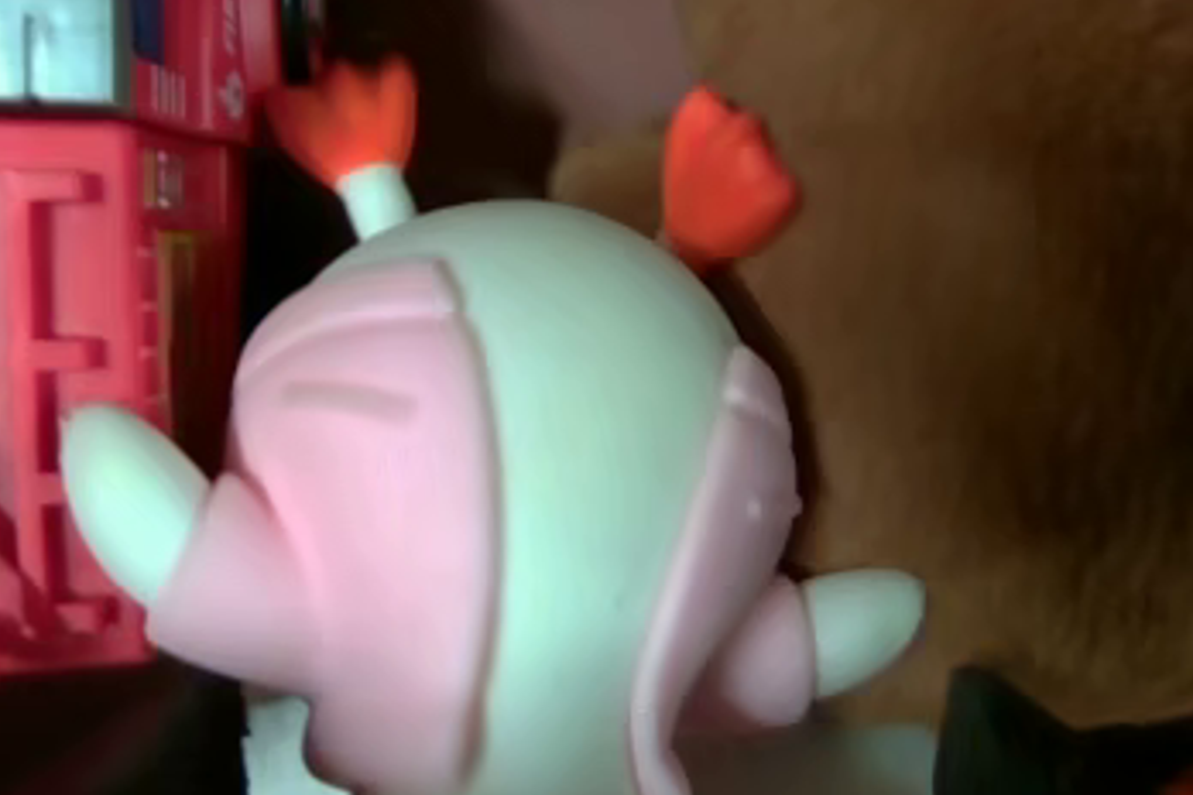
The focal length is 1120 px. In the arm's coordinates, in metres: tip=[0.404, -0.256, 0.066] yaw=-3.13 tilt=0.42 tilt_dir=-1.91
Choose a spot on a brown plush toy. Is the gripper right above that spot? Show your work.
Brown plush toy: at (1088, 5)
Where the gripper would land: (589, 721)
Error right in the picture: about 0.039 m
Error up in the picture: about 0.060 m
Picture right, in the arm's axes = (cos(yaw), sin(yaw)) = (cos(-3.13), sin(-3.13)) = (-1.000, -0.012)
Picture up, in the arm's axes = (-sin(yaw), cos(yaw)) = (0.012, -1.000)
Move = error right * picture right + error up * picture up = 0.039 * (-1.000, -0.012) + 0.060 * (0.012, -1.000) = (-0.038, -0.060) m
Goal = tip + move = (0.404, -0.256) + (-0.038, -0.060) = (0.366, -0.316) m
Distance to move = sqrt((-0.038)^2 + (-0.060)^2) = 0.071 m
Lined up (within 0.02 m)? 0.071 >= 0.02, so no
